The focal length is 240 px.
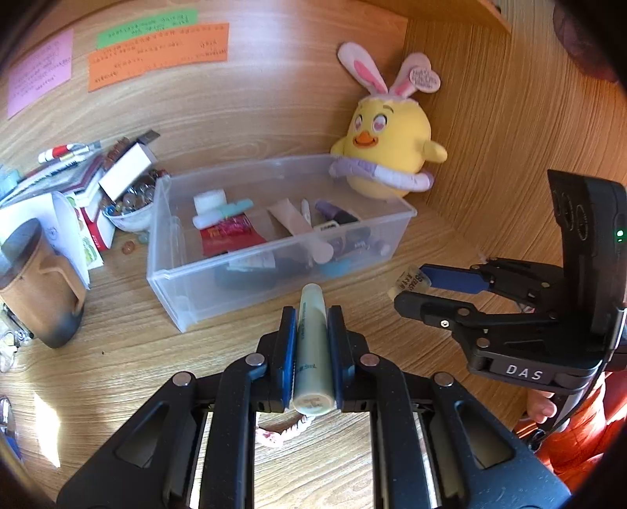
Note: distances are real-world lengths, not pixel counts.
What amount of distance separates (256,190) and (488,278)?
0.285 meters

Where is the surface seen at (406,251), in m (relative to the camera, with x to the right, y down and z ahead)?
(0.126, -0.002, 0.306)

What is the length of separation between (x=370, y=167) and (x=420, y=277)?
190 millimetres

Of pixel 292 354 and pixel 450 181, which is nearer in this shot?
pixel 292 354

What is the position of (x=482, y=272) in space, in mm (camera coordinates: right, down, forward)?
(131, 15, 152)

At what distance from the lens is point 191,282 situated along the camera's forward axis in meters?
0.160

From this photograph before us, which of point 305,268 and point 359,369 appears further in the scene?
point 305,268

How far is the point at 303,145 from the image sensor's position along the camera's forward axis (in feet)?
1.304

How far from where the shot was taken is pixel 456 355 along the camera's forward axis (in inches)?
7.76

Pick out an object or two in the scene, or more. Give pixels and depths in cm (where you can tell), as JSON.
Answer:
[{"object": "pale green tube", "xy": [311, 345], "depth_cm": 9.9}, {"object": "clear plastic bin", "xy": [407, 214]}]

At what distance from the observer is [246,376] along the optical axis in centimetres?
6.9

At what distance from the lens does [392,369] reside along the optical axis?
0.234ft

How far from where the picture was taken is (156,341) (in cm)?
17.8

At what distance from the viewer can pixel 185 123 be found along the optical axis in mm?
277

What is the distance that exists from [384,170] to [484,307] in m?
0.225

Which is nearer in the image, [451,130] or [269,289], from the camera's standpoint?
[269,289]

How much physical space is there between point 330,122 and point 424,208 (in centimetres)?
23.0

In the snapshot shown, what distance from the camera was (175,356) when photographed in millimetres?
173
